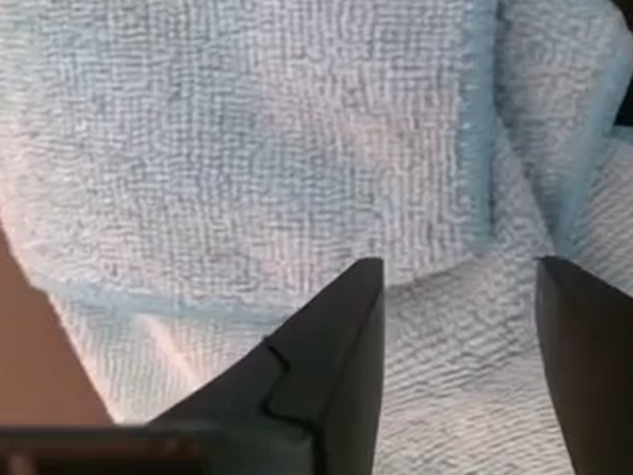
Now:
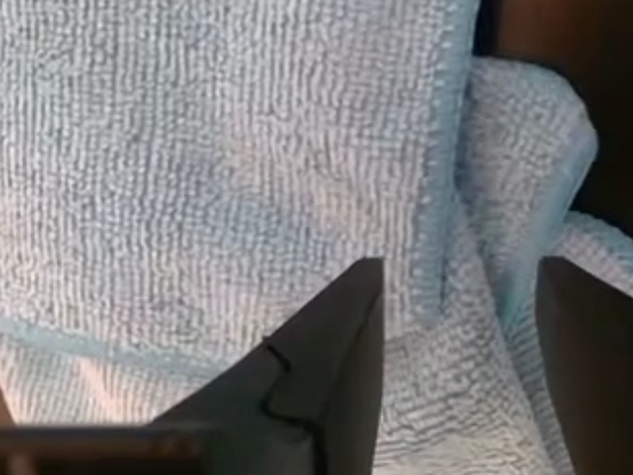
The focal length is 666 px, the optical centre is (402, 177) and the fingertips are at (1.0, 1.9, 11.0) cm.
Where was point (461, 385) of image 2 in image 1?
[520, 308]
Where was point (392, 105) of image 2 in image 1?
[423, 33]
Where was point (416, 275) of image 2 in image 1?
[463, 203]
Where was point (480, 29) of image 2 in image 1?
out of view
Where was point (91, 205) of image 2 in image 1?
[140, 167]
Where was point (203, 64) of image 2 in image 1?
[232, 14]
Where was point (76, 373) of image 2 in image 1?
[146, 333]
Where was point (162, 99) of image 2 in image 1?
[197, 54]
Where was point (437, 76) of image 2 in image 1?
out of view
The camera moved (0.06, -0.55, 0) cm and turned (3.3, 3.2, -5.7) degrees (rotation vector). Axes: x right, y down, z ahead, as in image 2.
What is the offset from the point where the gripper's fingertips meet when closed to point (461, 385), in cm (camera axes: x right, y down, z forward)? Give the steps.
In image 1: (520, 308)
Lens distortion: small
Without the rotation = (520, 308) rotated by (-3.3, -3.2, 5.7) degrees = (468, 356)
Shift in y = 356 − 385 = -29 px
Pixels from centre = 356 − 177 = 179 px
Depth = (focal length × move down − pixels from centre × move ahead) / shift = (666 × (-0.55) − 179 × 0) / (-29) = (-366.3 − 0) / (-29) = -366.3 / (-29) = 12.6 cm
Right of the camera = (x − centre x) × depth / focal length = (461 − 402) × 12.6 / 666 = 1.1 cm
Down from the camera = (y − centre y) × depth / focal length = (385 − 177) × 12.6 / 666 = 3.9 cm
From the fingertips = (right, down, depth) − fingertips = (1.1, 3.9, 12.6) − (1.0, 1.9, 11.0) = (0.1, 2.0, 1.6) cm
Between the fingers? no
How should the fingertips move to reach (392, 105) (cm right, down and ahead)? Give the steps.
In image 1: (423, 33)
Lens distortion: small
Without the rotation = (423, 33) rotated by (-3.3, -3.2, 5.7) degrees = (398, 74)
Shift in y = 74 − 105 = -31 px
Pixels from centre = 74 − 177 = -103 px
Depth = (focal length × move down − pixels from centre × move ahead) / shift = (666 × (-0.55) − (-103) × 0) / (-31) = (-366.3 − 0) / (-31) = -366.3 / (-31) = 11.8 cm
Right of the camera = (x − centre x) × depth / focal length = (392 − 402) × 11.8 / 666 = -0.2 cm
Down from the camera = (y − centre y) × depth / focal length = (105 − 177) × 11.8 / 666 = -1.3 cm
From the fingertips = (right, down, depth) − fingertips = (-0.2, -1.3, 11.8) − (1.0, 1.9, 11.0) = (-1.2, -3.2, 0.8) cm
Between the fingers? no
